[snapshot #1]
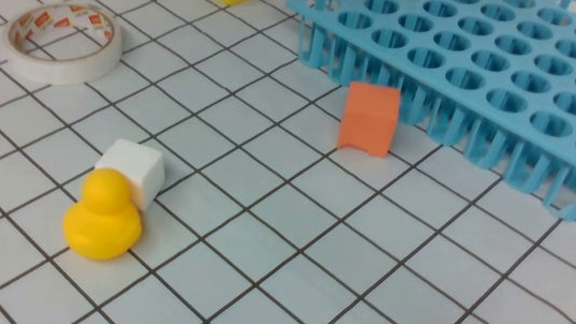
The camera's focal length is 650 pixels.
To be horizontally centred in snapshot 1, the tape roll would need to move right.
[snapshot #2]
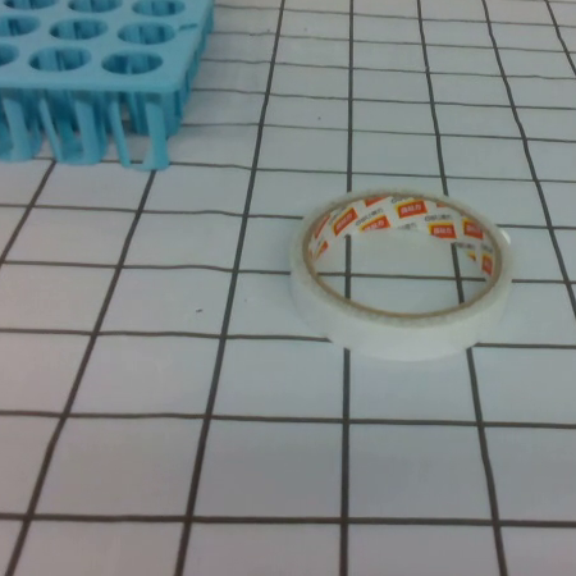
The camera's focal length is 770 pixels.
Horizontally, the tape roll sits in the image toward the right.
